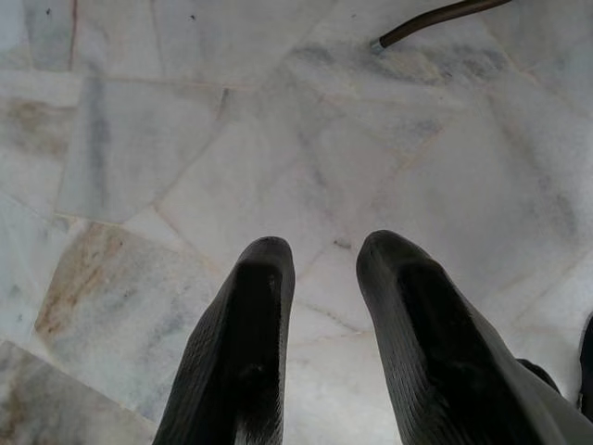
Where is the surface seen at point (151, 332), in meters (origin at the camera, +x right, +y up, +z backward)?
(-0.294, -0.217, -0.745)

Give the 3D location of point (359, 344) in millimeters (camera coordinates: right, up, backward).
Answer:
(103, -210, -650)

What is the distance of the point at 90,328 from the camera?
781mm

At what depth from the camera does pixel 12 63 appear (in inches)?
34.86

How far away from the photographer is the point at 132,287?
0.76 metres

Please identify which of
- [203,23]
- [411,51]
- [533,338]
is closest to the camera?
[533,338]

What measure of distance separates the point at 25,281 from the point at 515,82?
3.498ft

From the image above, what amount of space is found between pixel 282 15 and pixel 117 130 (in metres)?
0.43

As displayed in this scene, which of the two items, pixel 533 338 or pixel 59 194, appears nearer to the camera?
pixel 533 338

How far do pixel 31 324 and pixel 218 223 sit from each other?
1.597ft

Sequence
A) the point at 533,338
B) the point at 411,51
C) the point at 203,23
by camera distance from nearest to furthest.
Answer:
the point at 533,338 < the point at 411,51 < the point at 203,23

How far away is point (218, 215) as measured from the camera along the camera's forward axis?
73.5cm

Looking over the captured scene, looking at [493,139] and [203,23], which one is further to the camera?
[203,23]

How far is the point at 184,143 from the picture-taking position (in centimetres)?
77.7

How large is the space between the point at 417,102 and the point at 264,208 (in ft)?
1.11

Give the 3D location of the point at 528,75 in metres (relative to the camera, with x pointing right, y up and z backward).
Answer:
(0.395, 0.254, -0.644)

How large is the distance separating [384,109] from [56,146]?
724 millimetres

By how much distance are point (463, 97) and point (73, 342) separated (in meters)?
0.91

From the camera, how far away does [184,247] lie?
2.443 ft

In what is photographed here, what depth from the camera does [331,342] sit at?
0.66 m

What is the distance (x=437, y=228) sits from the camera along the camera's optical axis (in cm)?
64.6

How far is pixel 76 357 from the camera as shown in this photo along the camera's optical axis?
784mm
